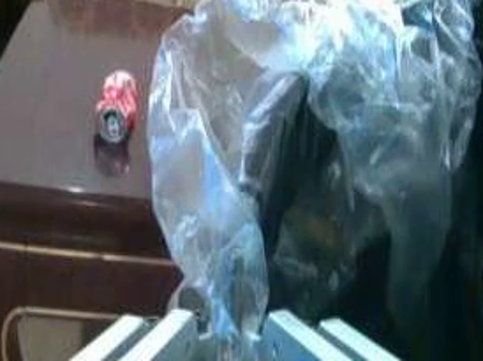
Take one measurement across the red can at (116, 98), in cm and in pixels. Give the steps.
Actual span: about 13.3 cm
Opposite edges: (116, 71), (116, 143)
Apparent span = 143 - 71 = 72 px
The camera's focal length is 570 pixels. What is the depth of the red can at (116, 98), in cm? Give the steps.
Distance = focal length * actual span / apparent span = 570 * 13.3 / 72 = 105.3 cm
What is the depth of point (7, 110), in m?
1.03
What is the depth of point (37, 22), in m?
1.38
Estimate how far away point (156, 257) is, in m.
0.94
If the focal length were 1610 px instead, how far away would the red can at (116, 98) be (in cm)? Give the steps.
Distance = focal length * actual span / apparent span = 1610 * 13.3 / 72 = 297.4 cm
